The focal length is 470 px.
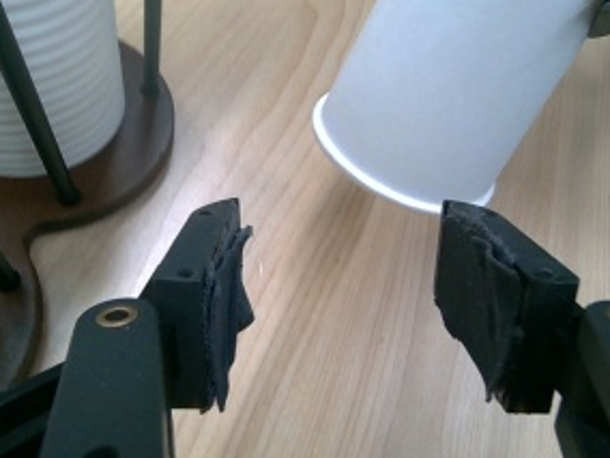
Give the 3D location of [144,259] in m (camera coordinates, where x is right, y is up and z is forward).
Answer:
(-0.063, -0.012, 0.181)

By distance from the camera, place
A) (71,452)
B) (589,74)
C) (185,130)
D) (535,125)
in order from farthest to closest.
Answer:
1. (589,74)
2. (535,125)
3. (185,130)
4. (71,452)

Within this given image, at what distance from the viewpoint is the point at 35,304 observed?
153 millimetres

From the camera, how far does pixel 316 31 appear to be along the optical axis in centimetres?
27.8

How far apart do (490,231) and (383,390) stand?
0.111 m

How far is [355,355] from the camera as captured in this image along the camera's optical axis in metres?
0.184

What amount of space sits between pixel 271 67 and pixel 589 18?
167 mm

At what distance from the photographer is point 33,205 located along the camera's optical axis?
167mm

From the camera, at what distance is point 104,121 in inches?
7.07

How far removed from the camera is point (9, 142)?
15.6 centimetres

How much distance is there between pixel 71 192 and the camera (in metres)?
0.167

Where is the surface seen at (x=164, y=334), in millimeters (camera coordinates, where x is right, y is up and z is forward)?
(-22, -17, 73)

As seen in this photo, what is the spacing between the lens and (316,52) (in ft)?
0.882

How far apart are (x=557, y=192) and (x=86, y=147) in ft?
0.787

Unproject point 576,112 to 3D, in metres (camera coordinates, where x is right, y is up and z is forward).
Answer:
(0.175, 0.075, 0.303)

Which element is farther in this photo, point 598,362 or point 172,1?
point 172,1

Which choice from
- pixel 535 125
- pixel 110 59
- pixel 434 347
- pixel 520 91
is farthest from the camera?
pixel 535 125

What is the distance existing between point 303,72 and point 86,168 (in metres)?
0.132

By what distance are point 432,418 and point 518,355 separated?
4.66 inches

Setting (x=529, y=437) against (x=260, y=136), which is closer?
(x=529, y=437)

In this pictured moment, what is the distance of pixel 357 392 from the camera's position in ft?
0.581

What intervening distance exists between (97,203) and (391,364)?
13.1 cm

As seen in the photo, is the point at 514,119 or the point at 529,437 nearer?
the point at 514,119
